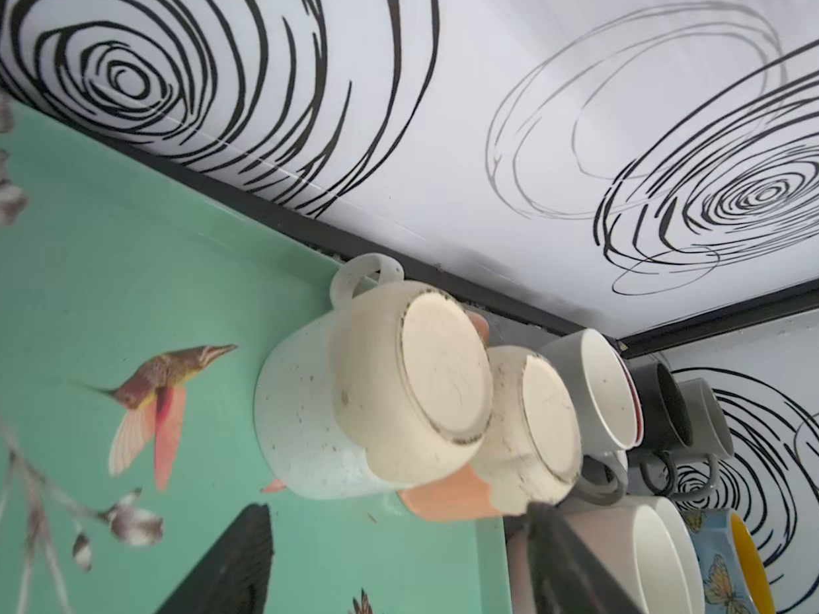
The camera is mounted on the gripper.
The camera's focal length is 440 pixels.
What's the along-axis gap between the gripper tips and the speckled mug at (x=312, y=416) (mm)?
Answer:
83 mm
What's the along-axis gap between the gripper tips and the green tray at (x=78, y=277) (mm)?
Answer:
106 mm
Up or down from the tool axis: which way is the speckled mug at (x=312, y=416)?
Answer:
down
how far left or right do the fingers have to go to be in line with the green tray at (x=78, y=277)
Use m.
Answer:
left by 0.138 m
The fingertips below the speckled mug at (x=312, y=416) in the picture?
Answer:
yes
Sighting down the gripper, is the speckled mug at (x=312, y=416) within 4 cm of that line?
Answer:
no
